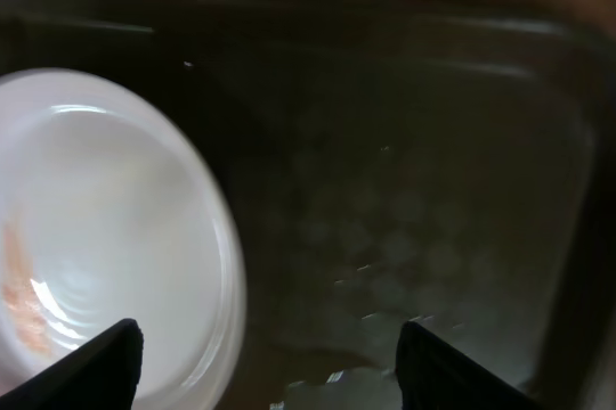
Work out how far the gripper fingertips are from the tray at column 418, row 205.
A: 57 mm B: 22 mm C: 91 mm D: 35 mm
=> C
